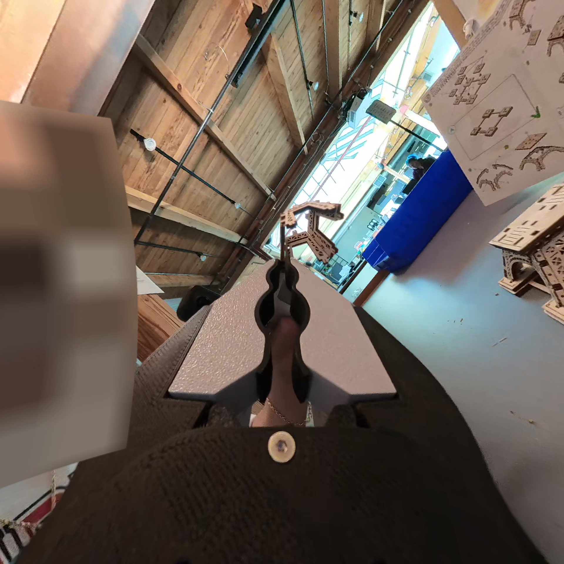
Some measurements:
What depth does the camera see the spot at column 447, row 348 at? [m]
Its depth is about 0.198 metres.
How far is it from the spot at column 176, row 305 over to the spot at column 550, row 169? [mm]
Somewhere around 4892 millimetres.
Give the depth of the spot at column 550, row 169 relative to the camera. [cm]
Maybe 23.3 centimetres.
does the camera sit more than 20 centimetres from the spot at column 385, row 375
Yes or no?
no
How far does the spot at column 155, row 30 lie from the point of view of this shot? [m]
Looks like 2.098 metres.
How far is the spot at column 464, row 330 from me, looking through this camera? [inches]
Estimated at 7.7 inches.
